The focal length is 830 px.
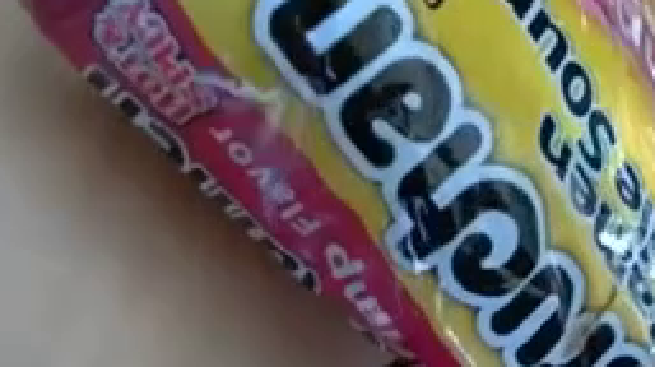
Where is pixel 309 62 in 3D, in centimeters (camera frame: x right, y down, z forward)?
(-0.1, -1.2, 8.7)

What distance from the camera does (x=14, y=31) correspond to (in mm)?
91

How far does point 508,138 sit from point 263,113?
0.03m

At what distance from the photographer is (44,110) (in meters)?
0.09

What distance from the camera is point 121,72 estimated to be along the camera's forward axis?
0.09 m

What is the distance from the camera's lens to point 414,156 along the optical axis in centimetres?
9.0

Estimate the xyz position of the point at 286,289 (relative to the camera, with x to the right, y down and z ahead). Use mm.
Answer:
(-5, 13, 106)

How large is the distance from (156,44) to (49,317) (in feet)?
0.09

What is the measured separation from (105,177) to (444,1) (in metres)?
0.04

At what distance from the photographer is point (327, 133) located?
0.09 meters

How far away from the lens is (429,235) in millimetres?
91

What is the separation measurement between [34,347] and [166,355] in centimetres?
1.3

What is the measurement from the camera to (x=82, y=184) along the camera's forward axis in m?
0.09

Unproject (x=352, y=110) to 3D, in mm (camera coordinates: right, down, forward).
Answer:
(3, -7, 88)

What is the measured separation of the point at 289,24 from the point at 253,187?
1.7 centimetres

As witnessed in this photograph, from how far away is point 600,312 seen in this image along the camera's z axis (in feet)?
0.32

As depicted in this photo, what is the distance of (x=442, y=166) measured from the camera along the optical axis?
3.57 inches

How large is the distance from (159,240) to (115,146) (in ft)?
0.04
